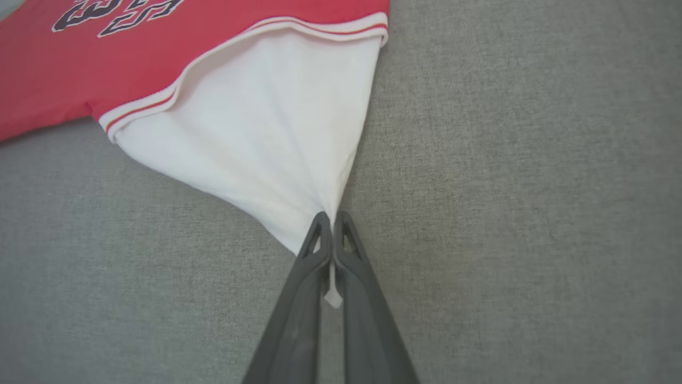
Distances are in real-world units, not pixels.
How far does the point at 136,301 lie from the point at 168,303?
1.8 cm

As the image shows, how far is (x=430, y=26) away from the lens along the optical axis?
4.96 inches

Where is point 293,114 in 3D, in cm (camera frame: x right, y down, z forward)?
(-2.0, -3.4, 11.7)

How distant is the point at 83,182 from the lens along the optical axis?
5.56 inches

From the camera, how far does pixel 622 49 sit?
10.4cm

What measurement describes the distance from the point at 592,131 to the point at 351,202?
3.88 inches

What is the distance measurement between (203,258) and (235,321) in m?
0.031

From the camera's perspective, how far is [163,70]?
14.0cm

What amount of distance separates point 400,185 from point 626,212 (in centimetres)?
8.3

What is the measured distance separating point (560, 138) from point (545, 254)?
1.80 inches

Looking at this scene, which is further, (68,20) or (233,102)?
(68,20)

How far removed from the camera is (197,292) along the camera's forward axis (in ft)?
0.381

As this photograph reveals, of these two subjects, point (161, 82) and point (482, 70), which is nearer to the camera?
point (482, 70)

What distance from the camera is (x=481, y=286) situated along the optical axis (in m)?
0.097

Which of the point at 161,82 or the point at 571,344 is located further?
the point at 161,82

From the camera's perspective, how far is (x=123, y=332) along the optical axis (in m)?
0.123

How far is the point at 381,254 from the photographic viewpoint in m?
0.104

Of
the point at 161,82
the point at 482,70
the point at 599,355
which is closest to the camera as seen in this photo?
the point at 599,355

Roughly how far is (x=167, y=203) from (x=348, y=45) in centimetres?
11.7

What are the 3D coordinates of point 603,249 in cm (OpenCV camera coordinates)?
(9.6, 2.2, 9.1)

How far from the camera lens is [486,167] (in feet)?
0.339

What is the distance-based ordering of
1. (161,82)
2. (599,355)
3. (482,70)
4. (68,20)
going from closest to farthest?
(599,355) → (482,70) → (161,82) → (68,20)

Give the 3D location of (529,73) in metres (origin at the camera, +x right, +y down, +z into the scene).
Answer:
(0.082, -0.050, 0.109)
